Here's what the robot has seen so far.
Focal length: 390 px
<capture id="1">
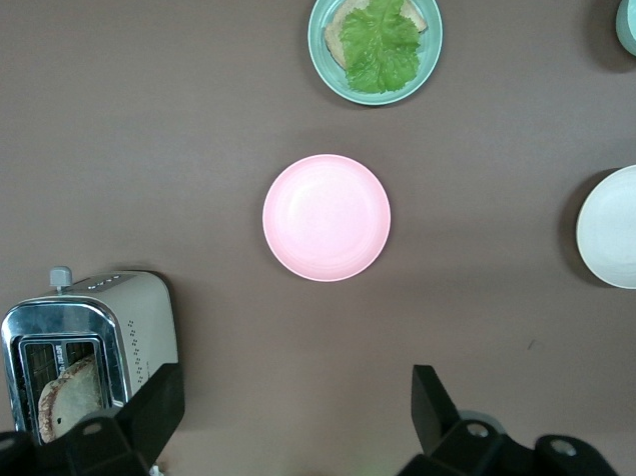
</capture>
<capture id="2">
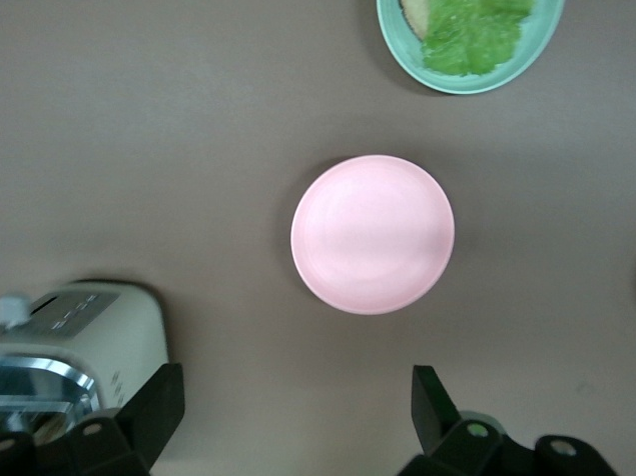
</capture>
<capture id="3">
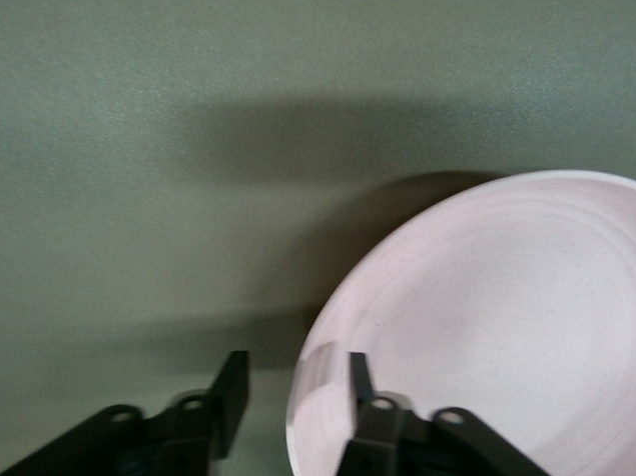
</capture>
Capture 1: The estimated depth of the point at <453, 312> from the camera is 64.6 cm.
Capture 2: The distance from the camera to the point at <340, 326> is 53.0 cm.
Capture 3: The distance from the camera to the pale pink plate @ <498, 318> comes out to 17.0 cm.
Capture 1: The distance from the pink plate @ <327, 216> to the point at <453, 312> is 26.6 cm.
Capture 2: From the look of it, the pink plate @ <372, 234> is 49.3 cm from the camera.
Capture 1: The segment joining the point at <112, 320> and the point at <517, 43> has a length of 69.7 cm.
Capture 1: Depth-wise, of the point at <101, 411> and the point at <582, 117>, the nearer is the point at <101, 411>.
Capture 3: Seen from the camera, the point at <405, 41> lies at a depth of 14.4 cm.
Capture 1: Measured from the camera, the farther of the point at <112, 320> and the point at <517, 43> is the point at <517, 43>.
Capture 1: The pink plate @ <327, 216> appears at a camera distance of 62.7 cm.
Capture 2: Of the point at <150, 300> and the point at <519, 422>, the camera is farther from the point at <519, 422>.
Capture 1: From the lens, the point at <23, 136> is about 62.3 cm away.
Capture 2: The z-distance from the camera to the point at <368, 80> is 44.8 cm.
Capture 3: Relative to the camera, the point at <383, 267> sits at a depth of 15.5 cm.
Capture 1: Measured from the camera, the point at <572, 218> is 62.2 cm away.
